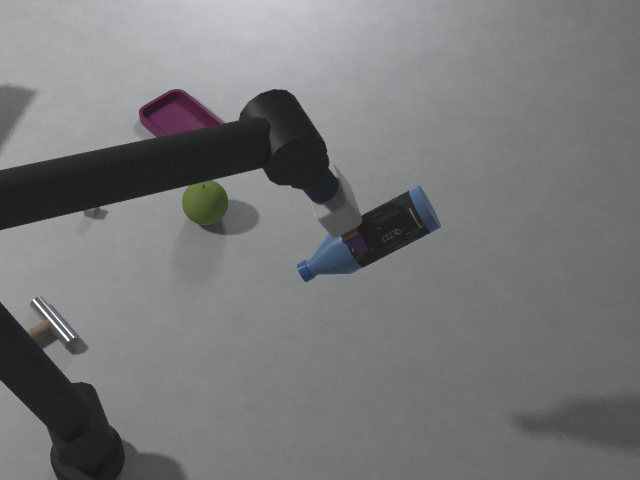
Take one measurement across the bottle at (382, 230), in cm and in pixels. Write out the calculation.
True size ≈ 21.4 cm
Endpoints: (300, 273), (431, 205)
Size in the image = √((431 − 300)² + (273 − 205)²) = 148 px
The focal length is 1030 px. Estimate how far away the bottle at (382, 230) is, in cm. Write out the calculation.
Distance = focal length × true size / size in the image = 1030 × 21.4 / 148 = 148.9 cm
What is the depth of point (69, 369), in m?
1.691
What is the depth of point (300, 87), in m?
2.128
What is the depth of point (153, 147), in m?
1.185
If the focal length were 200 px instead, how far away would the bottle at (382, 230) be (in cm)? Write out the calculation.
Distance = focal length × true size / size in the image = 200 × 21.4 / 148 = 28.9 cm
